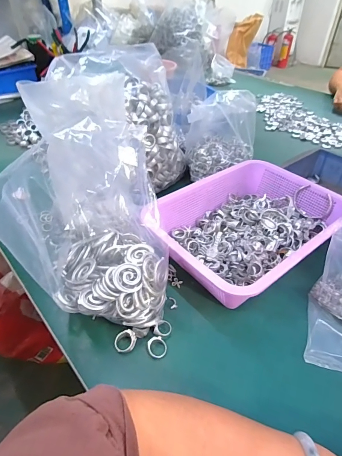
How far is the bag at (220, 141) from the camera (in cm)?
61.7
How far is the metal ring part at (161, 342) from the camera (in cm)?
37.6
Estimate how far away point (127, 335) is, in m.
0.38
